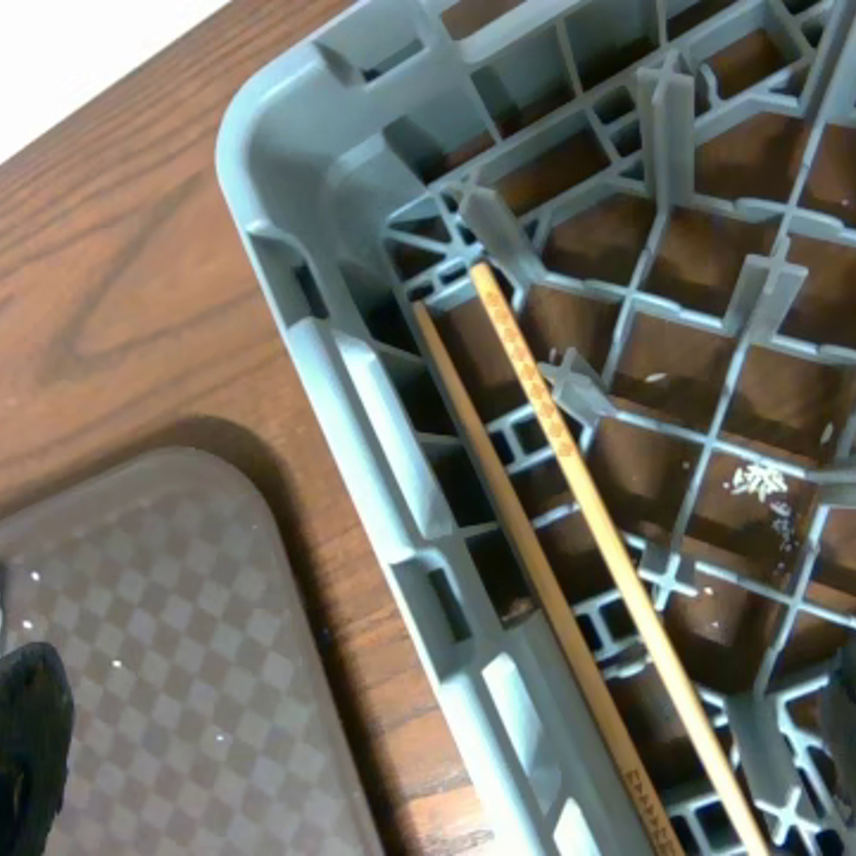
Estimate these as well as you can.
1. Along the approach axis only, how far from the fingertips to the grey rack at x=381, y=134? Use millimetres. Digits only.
185
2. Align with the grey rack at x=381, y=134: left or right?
left
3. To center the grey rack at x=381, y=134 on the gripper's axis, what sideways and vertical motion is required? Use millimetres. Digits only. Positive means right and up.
-18, 54
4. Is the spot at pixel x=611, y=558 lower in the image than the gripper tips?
no
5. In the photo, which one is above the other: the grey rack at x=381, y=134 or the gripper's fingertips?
the grey rack at x=381, y=134
